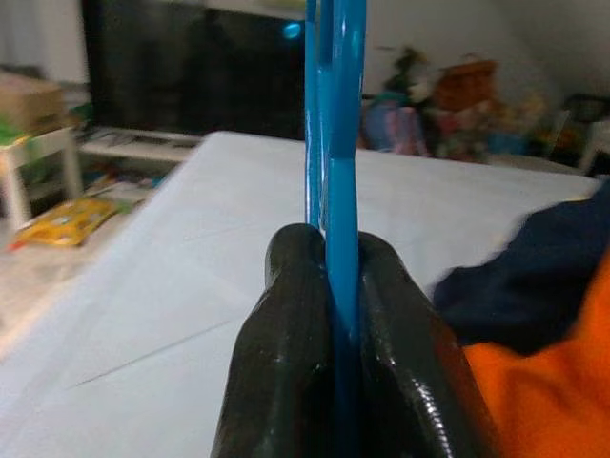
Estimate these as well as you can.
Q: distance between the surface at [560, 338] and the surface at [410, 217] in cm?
Roughly 30.3 centimeters
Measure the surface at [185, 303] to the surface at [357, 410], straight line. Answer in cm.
Roughly 22.1 centimeters
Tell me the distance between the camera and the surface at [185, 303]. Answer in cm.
Roughly 26.6 centimeters
